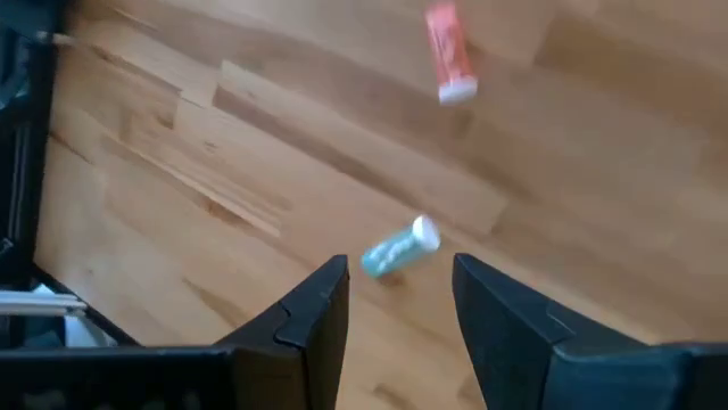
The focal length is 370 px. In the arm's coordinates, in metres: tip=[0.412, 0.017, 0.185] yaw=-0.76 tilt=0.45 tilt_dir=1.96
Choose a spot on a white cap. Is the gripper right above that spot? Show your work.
White cap: pixel (425, 232)
Going straight down, the gripper lands at: (485, 189)
Gap right in the image ≈ -0.042 m
Gap up in the image ≈ -0.036 m
Image right, in the arm's axes = (cos(yaw), sin(yaw)) = (cos(-0.76), sin(-0.76)) = (0.725, -0.689)
Image up, in the arm's axes = (-sin(yaw), cos(yaw)) = (0.689, 0.725)
Move = gap right * image right + gap up * image up = -0.042 * (0.725, -0.689) + (-0.036) * (0.689, 0.725) = (-0.055, 0.003) m
Goal = tip + move = (0.412, 0.017) + (-0.055, 0.003) = (0.357, 0.020) m
Distance to move = sqrt((-0.055)^2 + 0.003^2) = 0.055 m
Lined up (within 0.02 m)? 0.055 >= 0.02, so no
